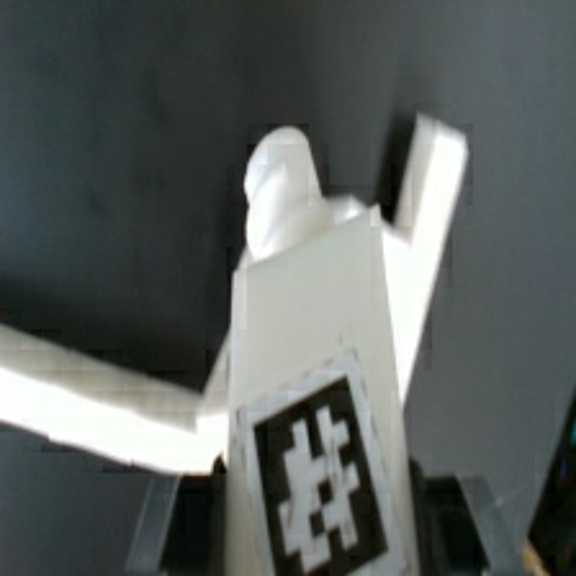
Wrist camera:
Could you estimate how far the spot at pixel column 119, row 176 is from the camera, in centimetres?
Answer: Depth: 23.6 centimetres.
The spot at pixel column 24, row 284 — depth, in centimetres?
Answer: Looks like 24.0 centimetres.
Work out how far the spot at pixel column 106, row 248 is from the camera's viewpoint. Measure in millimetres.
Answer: Looks like 242 millimetres.
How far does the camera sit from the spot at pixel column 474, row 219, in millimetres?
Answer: It's roughly 268 millimetres from the lens.
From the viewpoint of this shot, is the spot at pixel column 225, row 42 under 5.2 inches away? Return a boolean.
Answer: false
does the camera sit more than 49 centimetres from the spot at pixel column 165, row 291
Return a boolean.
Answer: false
